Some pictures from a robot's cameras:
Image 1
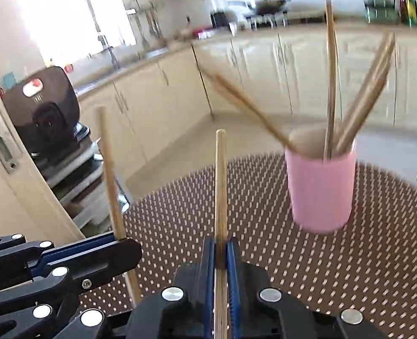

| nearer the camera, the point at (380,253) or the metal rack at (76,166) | The point at (380,253) |
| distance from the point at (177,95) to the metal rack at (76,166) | 50.7 in |
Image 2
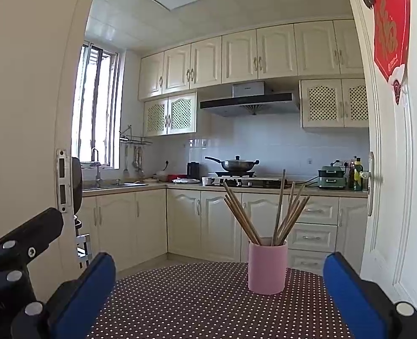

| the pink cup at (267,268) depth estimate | 18.4 in |
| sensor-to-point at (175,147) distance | 118.4 in |
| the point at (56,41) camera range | 17.5 in |
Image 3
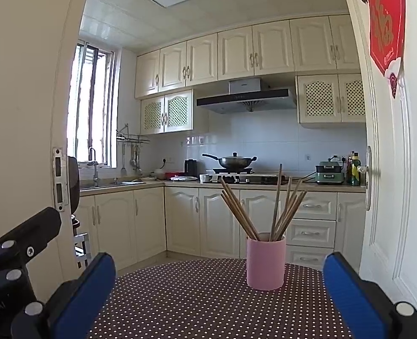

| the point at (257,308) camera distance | 16.0 in |
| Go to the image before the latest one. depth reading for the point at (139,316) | 15.1 in |
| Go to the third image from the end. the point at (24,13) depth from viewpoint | 52.9 in |
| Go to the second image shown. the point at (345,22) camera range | 68.3 in |
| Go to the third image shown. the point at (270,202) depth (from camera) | 77.6 in |
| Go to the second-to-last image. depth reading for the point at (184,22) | 83.5 in |
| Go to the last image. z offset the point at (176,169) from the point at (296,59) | 40.3 in |
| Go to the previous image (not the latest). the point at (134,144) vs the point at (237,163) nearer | The point at (237,163) |
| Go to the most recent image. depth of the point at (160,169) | 122.3 in |
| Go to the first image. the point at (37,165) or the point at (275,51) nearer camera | The point at (37,165) |
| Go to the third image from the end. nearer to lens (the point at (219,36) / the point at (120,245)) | The point at (120,245) |
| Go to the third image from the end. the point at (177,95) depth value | 78.1 in |
